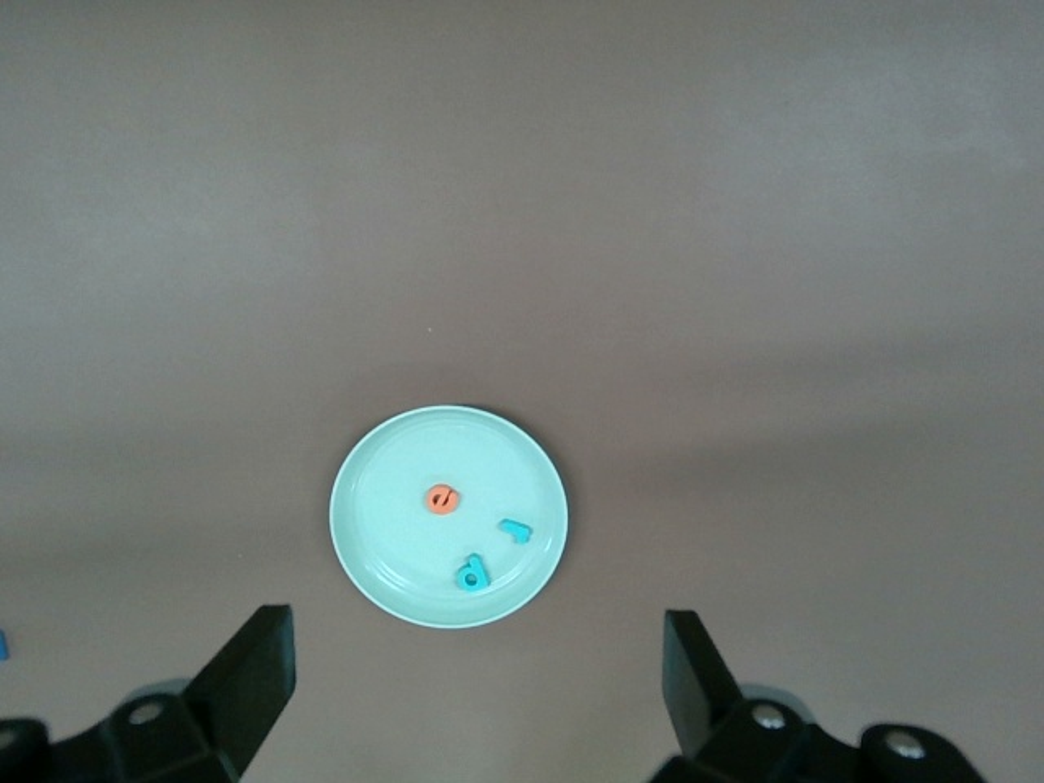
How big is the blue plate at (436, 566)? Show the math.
Actual size: about 19.6 cm
Opposite edges: (331, 517), (566, 517)
Apparent size = 566 - 331 = 235 px
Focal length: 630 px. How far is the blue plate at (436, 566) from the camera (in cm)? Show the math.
Depth = focal length * actual size / apparent size = 630 * 19.6 / 235 = 52.5 cm
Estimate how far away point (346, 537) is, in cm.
53.4
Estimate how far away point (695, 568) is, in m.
0.564
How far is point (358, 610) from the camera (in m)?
0.567
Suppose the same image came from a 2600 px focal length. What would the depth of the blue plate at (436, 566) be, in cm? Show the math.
Depth = focal length * actual size / apparent size = 2600 * 19.6 / 235 = 216.9 cm
